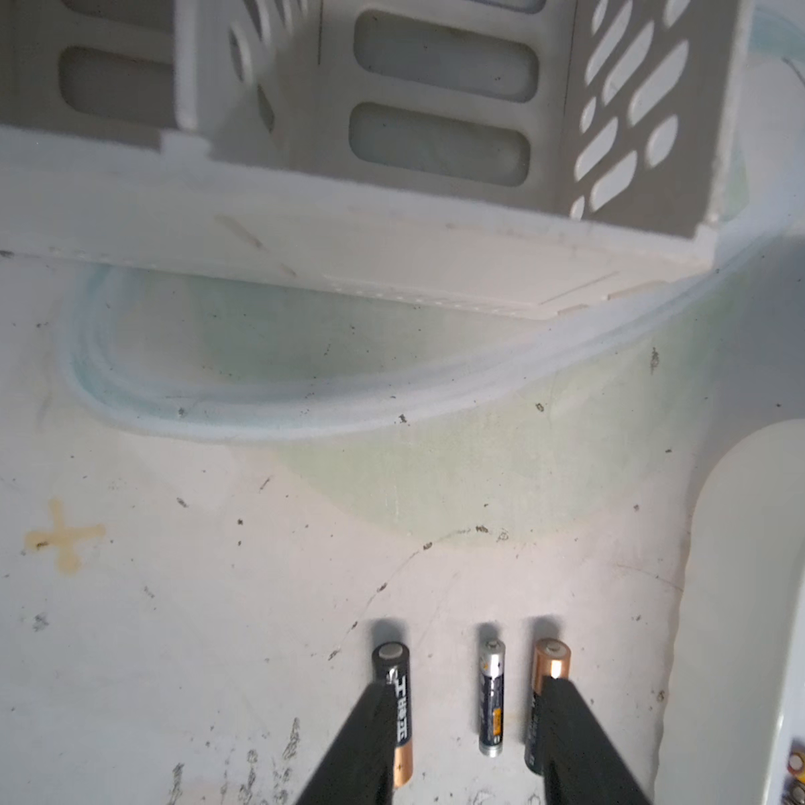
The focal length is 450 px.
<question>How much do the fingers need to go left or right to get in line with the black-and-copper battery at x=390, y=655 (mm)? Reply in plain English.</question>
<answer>29 mm left or so.</answer>
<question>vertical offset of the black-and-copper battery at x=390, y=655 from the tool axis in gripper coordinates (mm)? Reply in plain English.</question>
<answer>Go 57 mm down.</answer>
